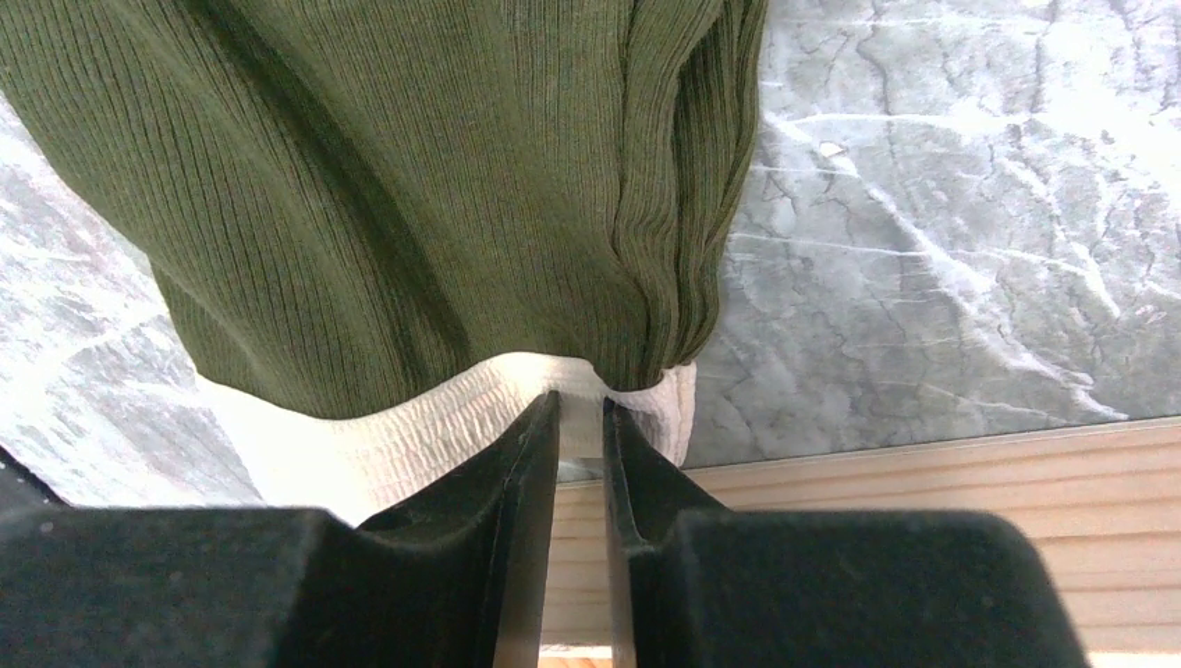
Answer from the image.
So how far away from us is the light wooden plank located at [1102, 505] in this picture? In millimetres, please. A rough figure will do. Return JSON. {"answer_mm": 114}
